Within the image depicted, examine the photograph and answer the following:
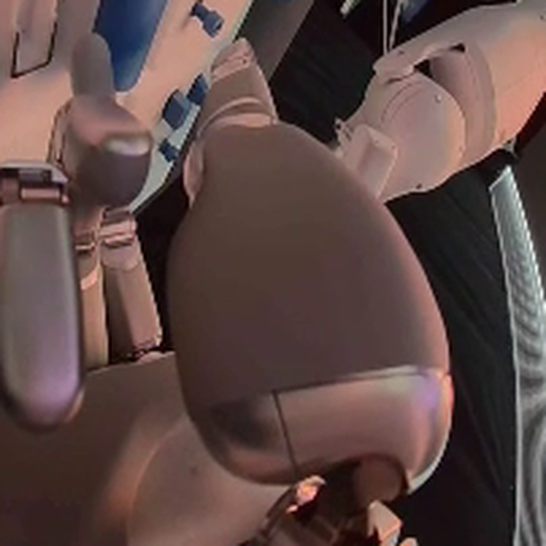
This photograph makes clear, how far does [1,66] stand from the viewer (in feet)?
0.32

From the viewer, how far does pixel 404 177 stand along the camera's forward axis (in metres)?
0.33

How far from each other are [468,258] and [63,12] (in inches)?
91.04

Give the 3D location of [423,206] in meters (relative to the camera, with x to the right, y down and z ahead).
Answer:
(0.808, -0.241, 1.908)

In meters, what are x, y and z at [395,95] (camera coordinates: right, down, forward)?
(0.120, -0.122, 0.318)

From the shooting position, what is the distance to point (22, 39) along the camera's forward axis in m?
0.09

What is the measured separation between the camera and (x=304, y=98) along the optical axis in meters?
1.59

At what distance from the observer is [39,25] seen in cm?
9.2

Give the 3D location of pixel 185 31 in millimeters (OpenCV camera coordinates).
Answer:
(-54, -128, 212)

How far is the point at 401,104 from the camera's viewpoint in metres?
0.31

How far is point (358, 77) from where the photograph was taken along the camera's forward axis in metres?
2.02

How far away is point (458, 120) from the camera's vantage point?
310 millimetres

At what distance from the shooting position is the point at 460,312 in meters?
1.75
